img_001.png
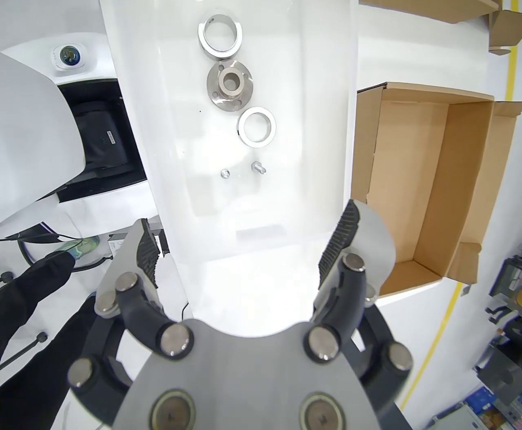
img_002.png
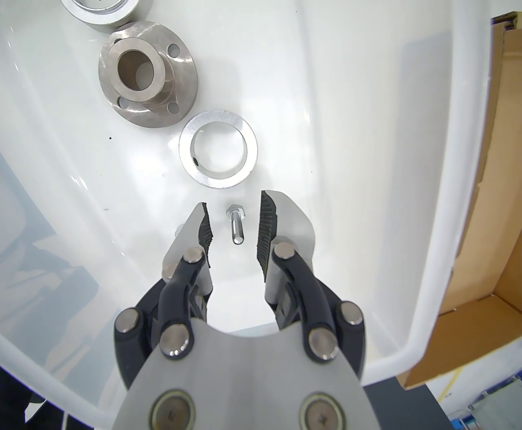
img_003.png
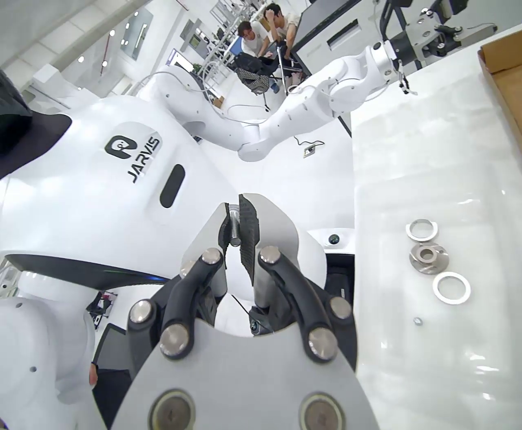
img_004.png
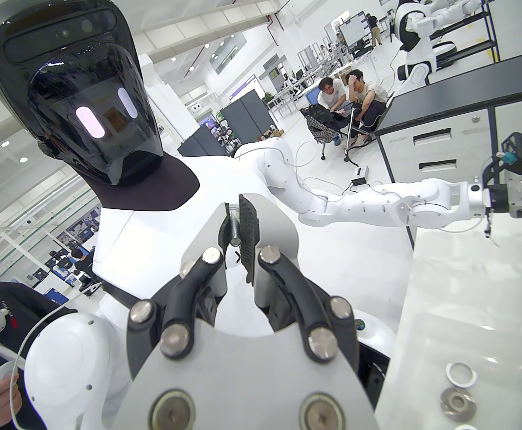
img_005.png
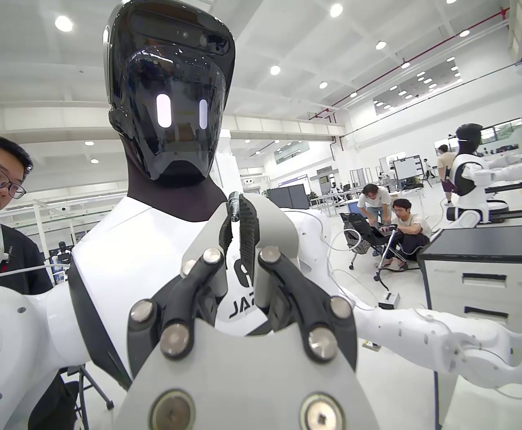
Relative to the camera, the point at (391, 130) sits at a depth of 228.3 inches.
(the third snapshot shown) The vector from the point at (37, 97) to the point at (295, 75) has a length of 173.7 inches.
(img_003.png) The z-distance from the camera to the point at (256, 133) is 22.5 inches.
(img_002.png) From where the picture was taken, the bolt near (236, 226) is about 6.0 inches away.
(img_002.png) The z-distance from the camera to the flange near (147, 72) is 4.3 inches.
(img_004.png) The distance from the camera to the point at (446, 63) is 86.0 inches.
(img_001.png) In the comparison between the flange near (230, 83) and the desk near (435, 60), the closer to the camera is the flange.
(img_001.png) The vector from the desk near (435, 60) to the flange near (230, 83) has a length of 12.9 inches.
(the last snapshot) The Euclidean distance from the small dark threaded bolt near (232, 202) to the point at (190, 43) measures 8.3 inches.
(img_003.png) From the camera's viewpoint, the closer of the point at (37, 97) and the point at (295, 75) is the point at (295, 75).
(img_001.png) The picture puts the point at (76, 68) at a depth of 16.7 inches.
